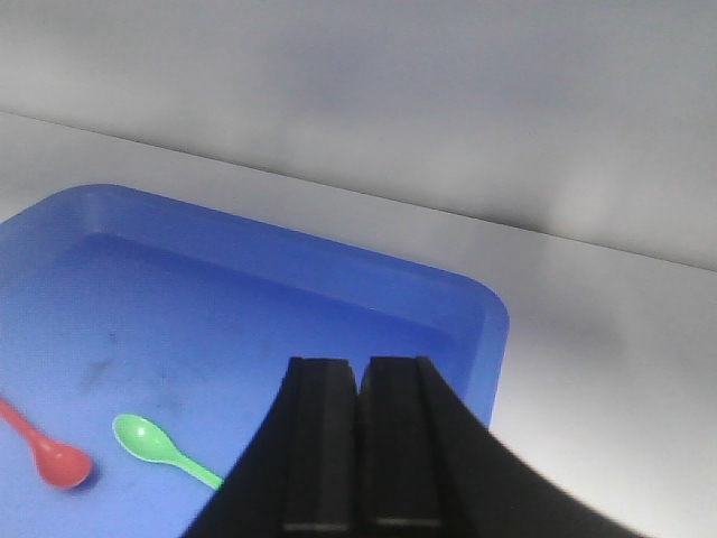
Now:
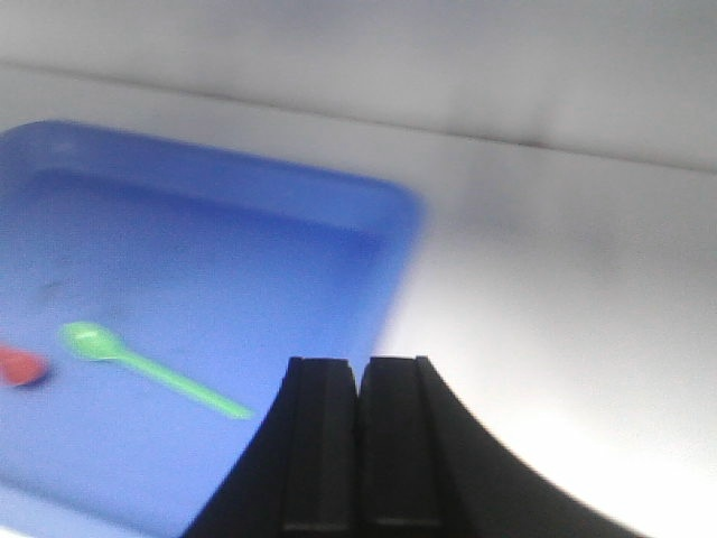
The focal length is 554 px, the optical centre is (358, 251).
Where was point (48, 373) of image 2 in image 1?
[97, 475]
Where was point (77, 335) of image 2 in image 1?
[127, 429]
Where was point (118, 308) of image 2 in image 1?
[171, 399]
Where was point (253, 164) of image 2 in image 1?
[317, 246]
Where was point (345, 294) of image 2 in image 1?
hidden
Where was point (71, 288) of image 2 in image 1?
[120, 371]
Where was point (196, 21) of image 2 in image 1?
[259, 95]
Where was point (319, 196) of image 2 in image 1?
[386, 286]
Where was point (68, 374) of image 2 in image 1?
[117, 477]
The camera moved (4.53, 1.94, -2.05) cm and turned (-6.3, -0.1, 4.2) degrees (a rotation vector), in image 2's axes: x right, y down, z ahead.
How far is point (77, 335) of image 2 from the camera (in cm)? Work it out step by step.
In image 1: (127, 429)
Lens distortion: small
Without the rotation = (127, 429) rotated by (6.3, 0.1, -4.2) degrees = (146, 379)
Parallax in x = 146 − 77 = 69 px
Pixels from centre = 146 − 358 = -212 px
Depth = (focal length × move right − pixels from centre × move ahead) / parallax = (554 × 4.53 − (-212) × (-2.05)) / 69 = (2509.62 − 434.6) / 69 = 2075.02 / 69 = 30.1 cm
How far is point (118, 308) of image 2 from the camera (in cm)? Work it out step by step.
In image 1: (171, 399)
Lens distortion: small
Without the rotation = (171, 399) rotated by (6.3, 0.1, -4.2) degrees = (185, 348)
Parallax in x = 185 − 118 = 67 px
Pixels from centre = 185 − 358 = -173 px
Depth = (focal length × move right − pixels from centre × move ahead) / parallax = (554 × 4.53 − (-173) × (-2.05)) / 67 = (2509.62 − 354.65) / 67 = 2154.97 / 67 = 32.2 cm
